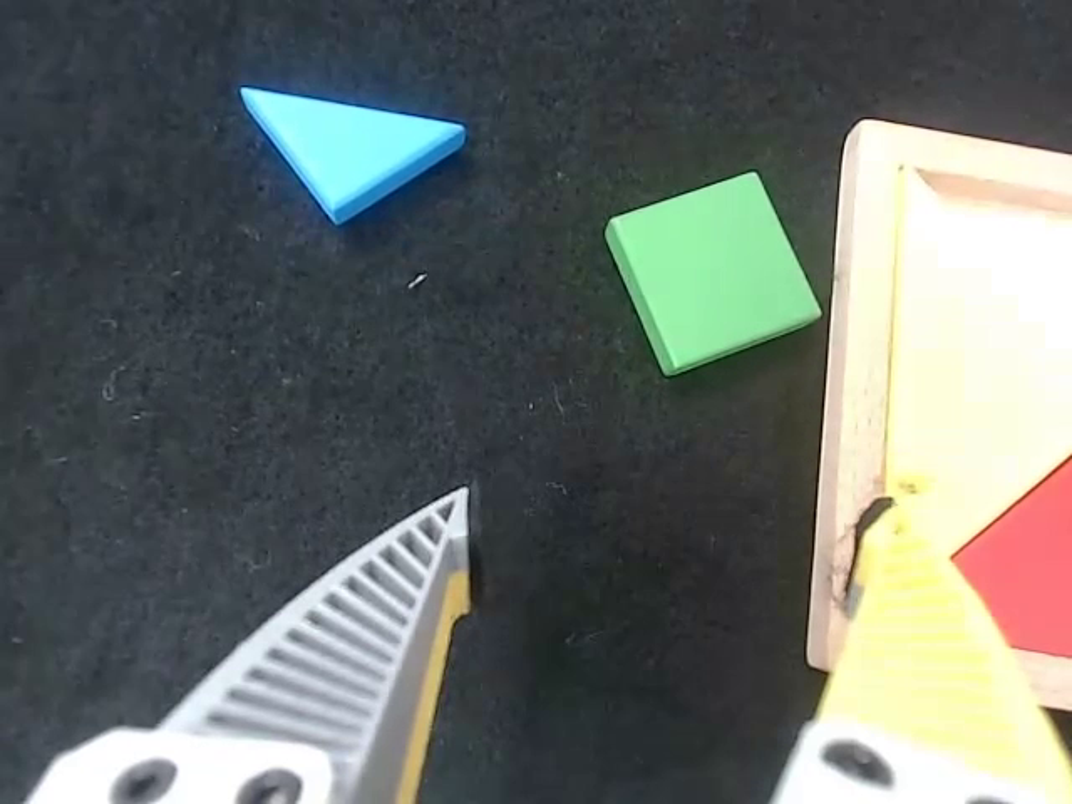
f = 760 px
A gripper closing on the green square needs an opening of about 3.6 centimetres.
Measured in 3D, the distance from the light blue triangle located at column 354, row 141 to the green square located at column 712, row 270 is 8.1 centimetres.
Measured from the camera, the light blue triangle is 16.2 centimetres away.
